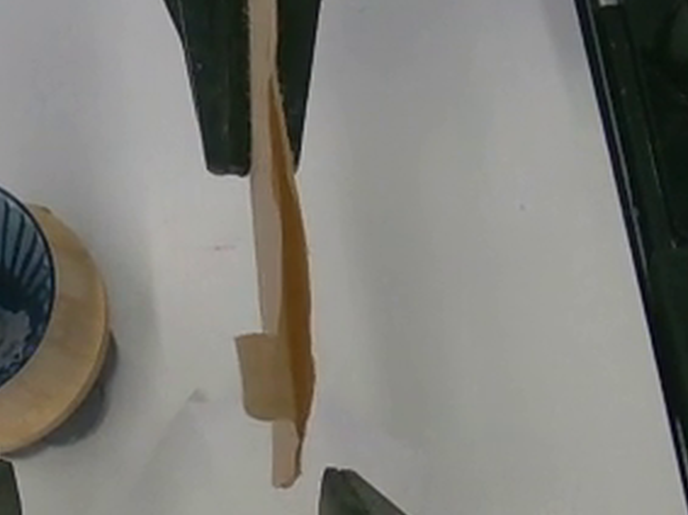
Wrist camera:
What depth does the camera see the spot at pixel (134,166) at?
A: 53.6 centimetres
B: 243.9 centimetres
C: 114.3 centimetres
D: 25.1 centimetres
A
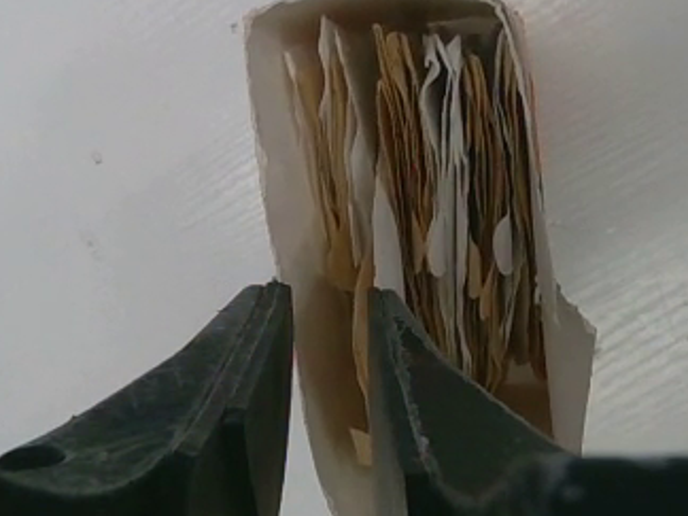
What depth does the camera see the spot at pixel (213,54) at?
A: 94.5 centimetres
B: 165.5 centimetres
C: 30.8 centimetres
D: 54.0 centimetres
C
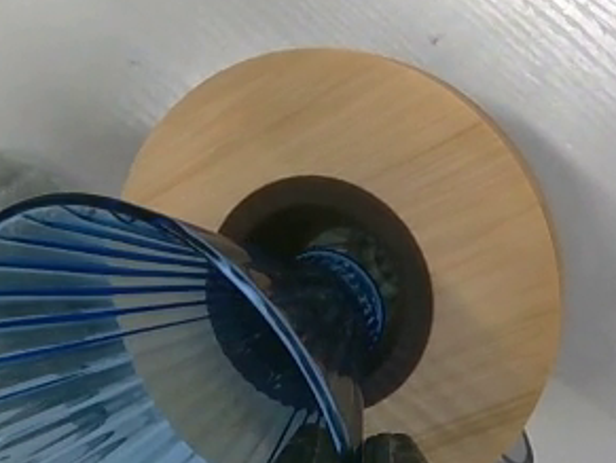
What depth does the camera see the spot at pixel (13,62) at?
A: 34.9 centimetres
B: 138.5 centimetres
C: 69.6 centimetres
A
